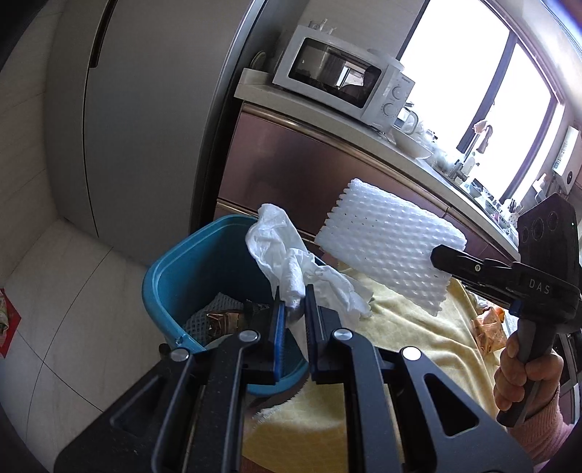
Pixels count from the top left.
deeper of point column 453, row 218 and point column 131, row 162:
point column 453, row 218
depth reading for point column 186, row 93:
0.411 m
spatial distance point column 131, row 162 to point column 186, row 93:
0.290 m
